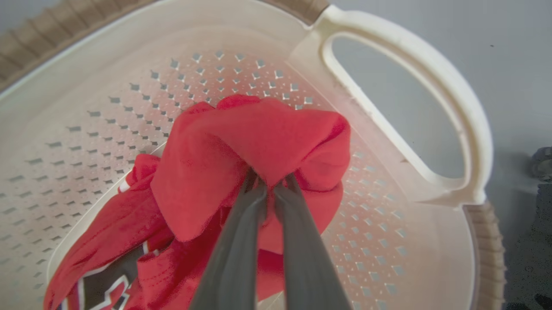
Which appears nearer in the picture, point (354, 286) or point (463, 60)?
point (354, 286)

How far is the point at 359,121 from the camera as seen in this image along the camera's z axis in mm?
145

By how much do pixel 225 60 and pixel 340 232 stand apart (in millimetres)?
195

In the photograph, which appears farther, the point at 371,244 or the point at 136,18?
the point at 371,244

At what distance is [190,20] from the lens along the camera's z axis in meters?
0.101

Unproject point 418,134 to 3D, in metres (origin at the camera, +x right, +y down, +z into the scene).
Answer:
(0.201, -0.021, 0.294)

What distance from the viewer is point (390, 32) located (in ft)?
0.307

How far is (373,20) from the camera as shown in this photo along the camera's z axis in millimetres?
94

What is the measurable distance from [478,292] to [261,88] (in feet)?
0.622

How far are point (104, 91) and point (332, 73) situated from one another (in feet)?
0.409

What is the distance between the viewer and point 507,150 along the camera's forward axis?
0.327 metres

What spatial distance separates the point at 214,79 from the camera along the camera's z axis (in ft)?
0.510

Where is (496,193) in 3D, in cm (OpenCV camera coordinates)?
(35.2, 7.0, 32.3)

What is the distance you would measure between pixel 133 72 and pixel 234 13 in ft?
0.198

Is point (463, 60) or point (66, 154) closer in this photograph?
point (66, 154)

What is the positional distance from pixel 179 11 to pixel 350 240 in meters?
0.223

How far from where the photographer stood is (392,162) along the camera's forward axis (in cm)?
14.6

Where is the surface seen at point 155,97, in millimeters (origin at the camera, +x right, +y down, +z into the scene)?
(-77, -34, 137)

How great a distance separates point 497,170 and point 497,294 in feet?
1.058

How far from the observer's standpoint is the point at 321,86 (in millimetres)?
143

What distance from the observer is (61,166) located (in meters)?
0.125

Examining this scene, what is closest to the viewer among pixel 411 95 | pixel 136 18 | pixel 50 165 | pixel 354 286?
pixel 136 18

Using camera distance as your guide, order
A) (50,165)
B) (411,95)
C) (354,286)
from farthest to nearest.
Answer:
(411,95) > (354,286) > (50,165)
